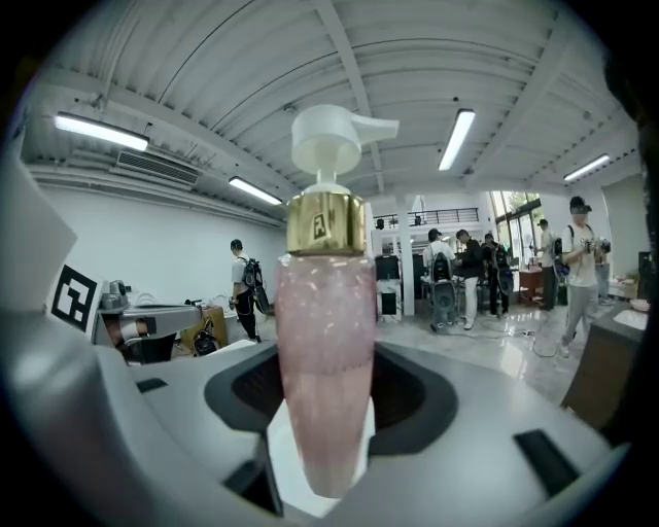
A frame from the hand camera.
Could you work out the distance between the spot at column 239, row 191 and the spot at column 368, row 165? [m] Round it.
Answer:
2.65m.
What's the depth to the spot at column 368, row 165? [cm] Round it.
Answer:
244cm.
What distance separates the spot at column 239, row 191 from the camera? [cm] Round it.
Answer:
285cm.
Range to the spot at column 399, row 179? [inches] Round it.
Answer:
115in.
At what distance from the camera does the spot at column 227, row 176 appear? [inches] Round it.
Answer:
86in.
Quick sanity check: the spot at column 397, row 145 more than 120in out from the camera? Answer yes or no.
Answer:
No.
